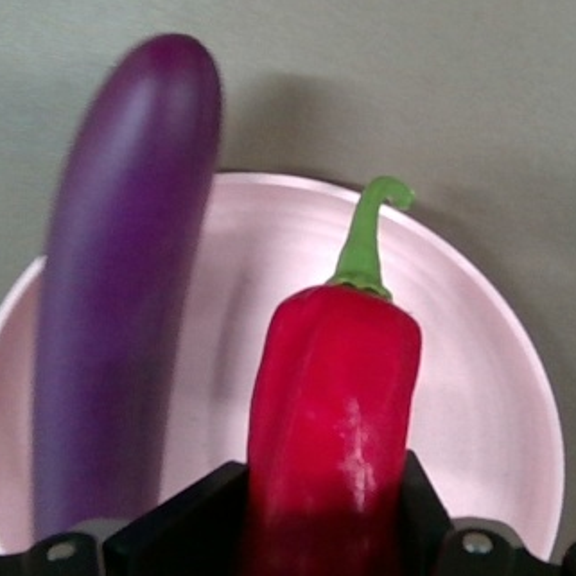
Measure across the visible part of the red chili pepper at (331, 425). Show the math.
Actual span: about 3.3 cm
Endpoints: (250, 420), (406, 430)
Span in pixels = sqrt((406 - 250)^2 + (430 - 420)^2) = 156 px
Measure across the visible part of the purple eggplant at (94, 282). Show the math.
Actual span: about 3.6 cm
Endpoints: (44, 274), (184, 299)
Span in pixels = sqrt((184 - 44)^2 + (299 - 274)^2) = 142 px
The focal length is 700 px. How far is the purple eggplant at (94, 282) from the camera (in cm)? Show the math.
Depth = focal length * actual span / span in pixels = 700 * 3.6 / 142 = 17.7 cm
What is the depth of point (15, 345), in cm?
22.9
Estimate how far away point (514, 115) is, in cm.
22.6
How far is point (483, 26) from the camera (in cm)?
22.2
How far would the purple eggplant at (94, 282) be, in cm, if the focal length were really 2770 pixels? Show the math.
Depth = focal length * actual span / span in pixels = 2770 * 3.6 / 142 = 70.2 cm
